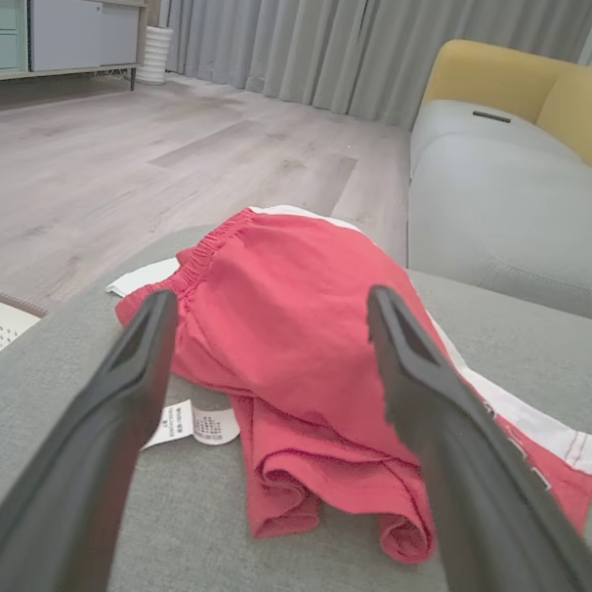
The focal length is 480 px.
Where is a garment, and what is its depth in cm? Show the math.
Position in the image: (271, 282)
Edges: (219, 227), (426, 558)
Apparent size = √((426 − 219)² + (558 − 227)²) = 390 px
Physical size ≈ 23.5 cm
Depth = focal length × physical size ÷ apparent size = 480 × 23.5 ÷ 390 = 28.9 cm
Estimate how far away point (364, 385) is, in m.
0.242
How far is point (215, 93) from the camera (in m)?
3.563
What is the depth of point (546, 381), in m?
0.354
